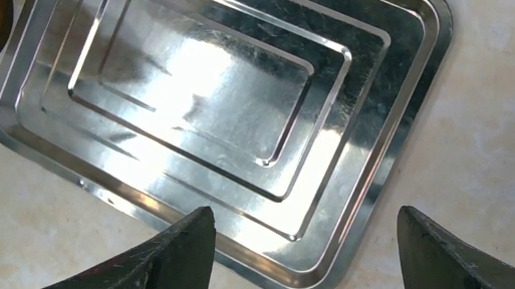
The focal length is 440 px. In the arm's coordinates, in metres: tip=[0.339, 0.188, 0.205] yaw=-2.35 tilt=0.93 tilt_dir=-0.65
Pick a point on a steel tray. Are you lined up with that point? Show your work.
Steel tray: at (194, 82)
Going straight down, the gripper lands at: (352, 195)
Error right in the picture ≈ -0.131 m
Error up in the picture ≈ 0.093 m
Picture right, in the arm's axes = (cos(yaw), sin(yaw)) = (cos(-2.35), sin(-2.35)) = (-0.703, -0.711)
Picture up, in the arm's axes = (-sin(yaw), cos(yaw)) = (0.711, -0.703)
Move = error right × picture right + error up × picture up = -0.131 × (-0.703, -0.711) + 0.093 × (0.711, -0.703) = (0.158, 0.028) m
Target = tip + move = (0.339, 0.188) + (0.158, 0.028) = (0.497, 0.216) m
Distance to move = √(0.158² + 0.028²) = 0.160 m
Lined up (within 0.02 m)? 0.160 ≥ 0.02, so no
